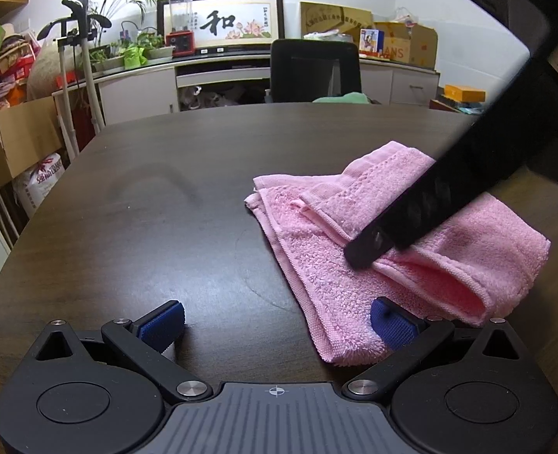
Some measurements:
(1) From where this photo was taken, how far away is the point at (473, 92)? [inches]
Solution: I'd estimate 46.5 in.
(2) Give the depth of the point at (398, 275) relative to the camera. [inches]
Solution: Roughly 5.7 in from the viewpoint.
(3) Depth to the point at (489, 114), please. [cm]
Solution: Roughly 6.1 cm from the viewpoint.
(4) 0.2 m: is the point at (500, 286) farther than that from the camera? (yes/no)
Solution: no
